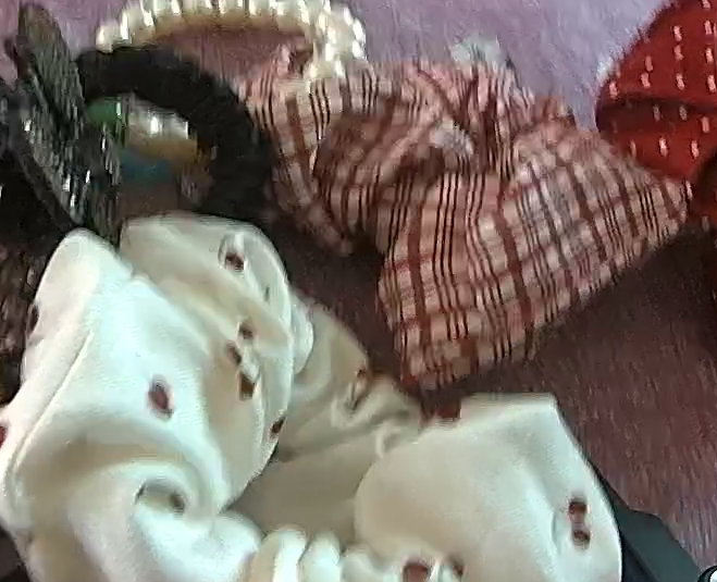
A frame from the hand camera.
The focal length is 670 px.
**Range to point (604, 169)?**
112 millimetres.

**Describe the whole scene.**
Several fabric hair accessories lie close together on a fuzzy pinkish-purple surface. A white scrunchie with small red marks is in front, with a red and cream plaid one behind it and part of a bright red item at the right. At the left are a black band and a dark glittery item, with a loop of pearl-like beads at the top.

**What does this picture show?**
It shows a close-up of scrunchies and other accessories, including a loop of pearly beads, on a soft pinkish-purple surface.

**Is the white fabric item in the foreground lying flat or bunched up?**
Bunched up

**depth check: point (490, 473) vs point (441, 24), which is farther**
Point (441, 24).

